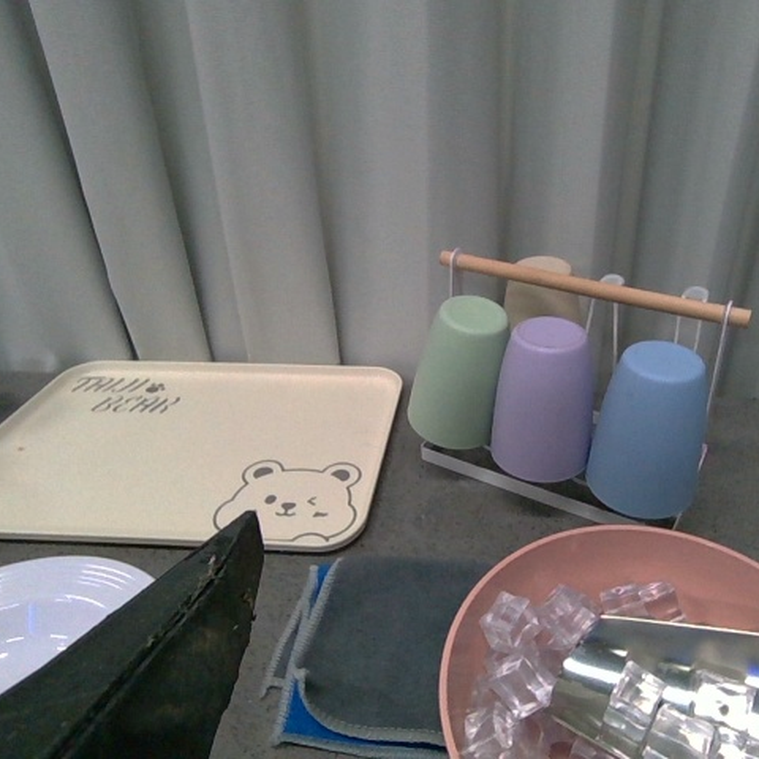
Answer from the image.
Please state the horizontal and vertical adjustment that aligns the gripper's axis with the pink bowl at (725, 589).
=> Right: 14.1 cm, down: 20.1 cm
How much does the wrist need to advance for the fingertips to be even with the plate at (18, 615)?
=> 20.4 cm
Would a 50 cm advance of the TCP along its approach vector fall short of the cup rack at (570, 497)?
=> No
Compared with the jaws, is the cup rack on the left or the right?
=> Right
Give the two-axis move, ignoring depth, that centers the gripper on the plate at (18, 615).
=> Left: 29.8 cm, down: 26.7 cm
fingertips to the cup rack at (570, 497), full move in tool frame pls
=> Right: 8.4 cm, down: 26.8 cm, forward: 32.7 cm
